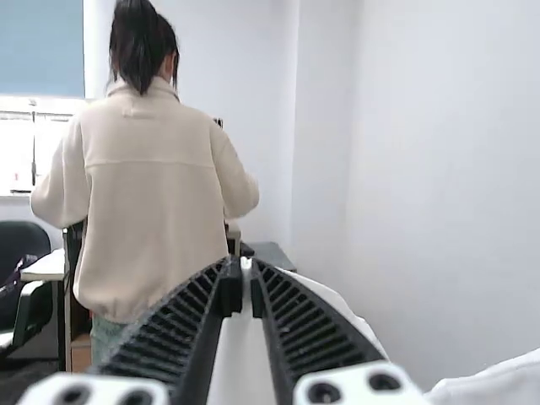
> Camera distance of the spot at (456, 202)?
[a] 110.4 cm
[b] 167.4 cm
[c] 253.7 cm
a
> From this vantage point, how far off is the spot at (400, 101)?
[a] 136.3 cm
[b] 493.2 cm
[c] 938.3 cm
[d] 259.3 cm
a
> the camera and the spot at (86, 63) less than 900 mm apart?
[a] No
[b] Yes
a
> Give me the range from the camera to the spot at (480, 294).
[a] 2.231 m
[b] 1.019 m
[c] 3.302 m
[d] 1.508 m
b
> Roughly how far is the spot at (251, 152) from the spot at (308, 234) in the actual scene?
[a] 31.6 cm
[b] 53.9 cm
b
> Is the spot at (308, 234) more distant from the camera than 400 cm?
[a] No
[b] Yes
a
